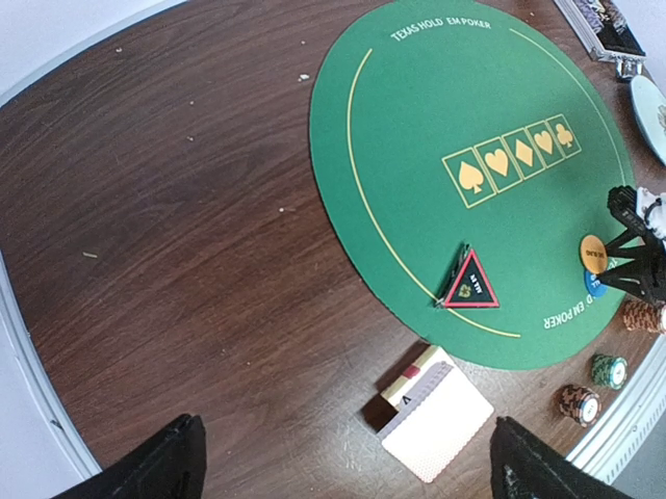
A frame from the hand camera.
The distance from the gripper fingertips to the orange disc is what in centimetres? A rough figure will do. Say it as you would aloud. forty-one centimetres
